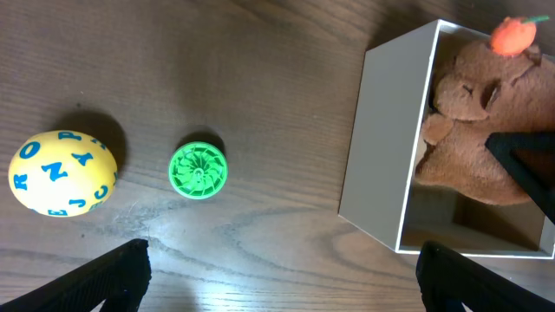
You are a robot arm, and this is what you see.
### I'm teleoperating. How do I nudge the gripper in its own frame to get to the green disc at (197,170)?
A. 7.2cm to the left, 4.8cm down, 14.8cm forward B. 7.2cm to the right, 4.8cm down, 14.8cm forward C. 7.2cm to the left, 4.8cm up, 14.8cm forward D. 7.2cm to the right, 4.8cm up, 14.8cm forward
A. 7.2cm to the left, 4.8cm down, 14.8cm forward

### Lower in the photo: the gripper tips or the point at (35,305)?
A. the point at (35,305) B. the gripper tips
A. the point at (35,305)

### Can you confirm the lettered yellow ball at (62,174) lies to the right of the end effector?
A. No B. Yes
A. No

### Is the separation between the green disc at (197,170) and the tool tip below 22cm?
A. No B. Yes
B. Yes

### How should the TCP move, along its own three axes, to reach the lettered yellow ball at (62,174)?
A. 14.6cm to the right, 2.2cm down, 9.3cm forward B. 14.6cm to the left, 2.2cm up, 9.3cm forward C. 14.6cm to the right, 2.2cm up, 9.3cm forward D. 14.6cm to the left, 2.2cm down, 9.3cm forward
D. 14.6cm to the left, 2.2cm down, 9.3cm forward

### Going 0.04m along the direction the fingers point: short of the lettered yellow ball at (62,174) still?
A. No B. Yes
B. Yes

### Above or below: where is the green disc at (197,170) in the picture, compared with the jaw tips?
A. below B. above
B. above

